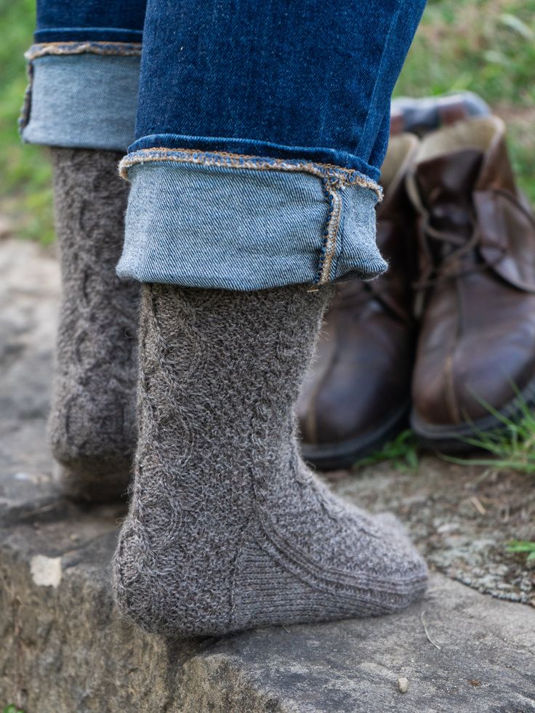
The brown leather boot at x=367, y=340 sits 114cm from the camera.
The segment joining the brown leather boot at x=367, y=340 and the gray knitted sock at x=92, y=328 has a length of 36cm.
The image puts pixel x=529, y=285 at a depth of 111cm.
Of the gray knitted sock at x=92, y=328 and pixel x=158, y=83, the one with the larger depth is the gray knitted sock at x=92, y=328.
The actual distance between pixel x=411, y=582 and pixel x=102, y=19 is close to 46cm.
